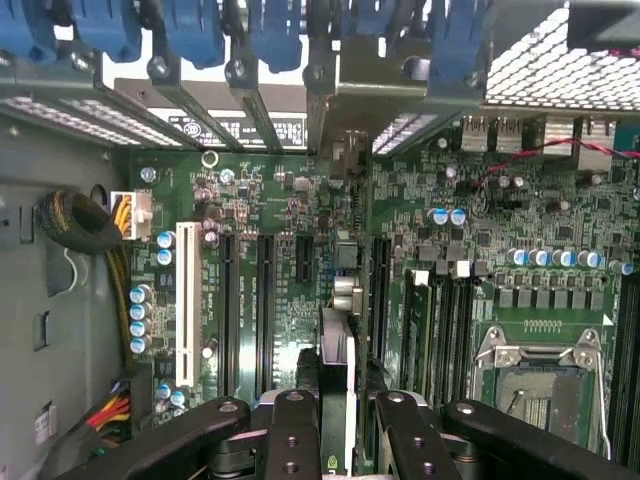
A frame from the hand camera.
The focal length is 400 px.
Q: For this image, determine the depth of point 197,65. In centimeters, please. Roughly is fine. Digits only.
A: 10
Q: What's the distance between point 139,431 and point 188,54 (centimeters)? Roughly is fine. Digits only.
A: 19
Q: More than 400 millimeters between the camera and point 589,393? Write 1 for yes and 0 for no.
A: 0
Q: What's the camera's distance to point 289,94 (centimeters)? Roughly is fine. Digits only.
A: 21
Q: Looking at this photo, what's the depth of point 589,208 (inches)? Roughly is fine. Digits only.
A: 9
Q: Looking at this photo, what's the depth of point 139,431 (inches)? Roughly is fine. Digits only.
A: 8
